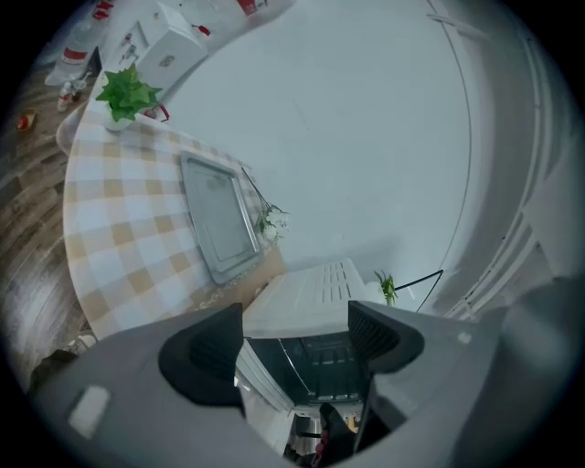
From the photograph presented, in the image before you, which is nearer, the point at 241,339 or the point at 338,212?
the point at 241,339

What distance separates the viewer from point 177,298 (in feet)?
0.558

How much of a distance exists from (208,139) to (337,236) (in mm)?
927

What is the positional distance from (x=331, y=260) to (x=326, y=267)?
69.3 centimetres

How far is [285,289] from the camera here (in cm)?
32.6

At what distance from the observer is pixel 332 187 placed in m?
0.698

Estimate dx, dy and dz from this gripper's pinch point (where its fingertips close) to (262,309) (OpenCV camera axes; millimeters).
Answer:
(-71, 96, 148)

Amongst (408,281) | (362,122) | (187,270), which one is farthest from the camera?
(408,281)

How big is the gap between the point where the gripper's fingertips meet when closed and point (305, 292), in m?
0.179

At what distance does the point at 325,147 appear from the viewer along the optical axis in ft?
1.899

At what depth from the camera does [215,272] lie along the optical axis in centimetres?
24.9

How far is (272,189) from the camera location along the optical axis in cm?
70.8

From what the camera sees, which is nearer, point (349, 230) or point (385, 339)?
point (385, 339)

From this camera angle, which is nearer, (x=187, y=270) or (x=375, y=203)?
(x=187, y=270)

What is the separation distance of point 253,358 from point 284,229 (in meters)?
0.400

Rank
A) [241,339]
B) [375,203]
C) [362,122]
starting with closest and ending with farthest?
[241,339] < [362,122] < [375,203]

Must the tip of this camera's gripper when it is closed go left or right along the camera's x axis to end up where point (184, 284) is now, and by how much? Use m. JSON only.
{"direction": "left", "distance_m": 0.192}

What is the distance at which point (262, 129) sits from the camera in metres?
0.530

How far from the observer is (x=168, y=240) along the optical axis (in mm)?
185

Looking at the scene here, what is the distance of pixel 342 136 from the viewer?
0.543 metres

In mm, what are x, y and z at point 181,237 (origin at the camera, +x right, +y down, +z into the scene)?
(-203, 2, 211)

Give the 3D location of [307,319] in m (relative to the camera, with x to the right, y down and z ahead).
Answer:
(0.021, 0.126, 0.189)

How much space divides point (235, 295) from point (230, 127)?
0.701m

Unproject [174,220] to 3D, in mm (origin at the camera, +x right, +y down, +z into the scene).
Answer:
(-215, -27, 202)

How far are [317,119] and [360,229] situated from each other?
26.95 inches

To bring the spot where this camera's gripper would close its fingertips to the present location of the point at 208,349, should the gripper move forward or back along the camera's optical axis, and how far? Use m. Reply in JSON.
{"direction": "back", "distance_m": 0.064}

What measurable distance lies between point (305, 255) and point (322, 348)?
63.0 centimetres
